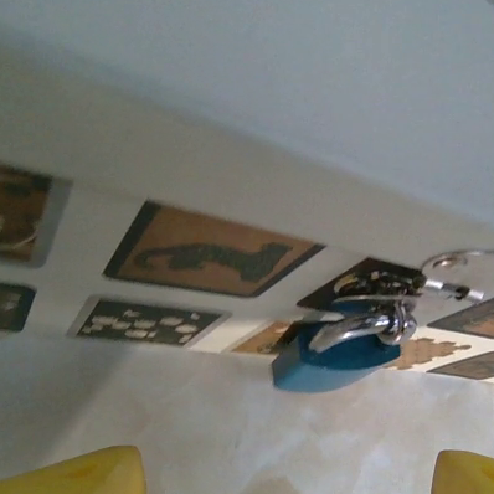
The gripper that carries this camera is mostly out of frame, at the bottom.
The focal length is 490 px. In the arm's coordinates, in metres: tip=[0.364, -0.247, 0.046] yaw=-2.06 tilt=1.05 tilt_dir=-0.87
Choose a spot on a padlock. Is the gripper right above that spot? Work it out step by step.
Padlock: at (333, 350)
Where the gripper would land: (220, 487)
Gap right in the picture ≈ 0.014 m
Gap up in the picture ≈ 0.029 m
Picture right, in the arm's axes = (cos(yaw), sin(yaw)) = (cos(-2.06), sin(-2.06)) = (-0.470, -0.883)
Picture up, in the arm's axes = (-sin(yaw), cos(yaw)) = (0.883, -0.470)
Move = gap right · picture right + gap up · picture up = 0.014 · (-0.470, -0.883) + 0.029 · (0.883, -0.470) = (0.019, -0.026) m
Target = tip + move = (0.364, -0.247) + (0.019, -0.026) = (0.383, -0.273) m
Distance to move = √(0.019² + (-0.026)²) = 0.032 m
Lined up (within 0.02 m)? 0.032 ≥ 0.02, so no
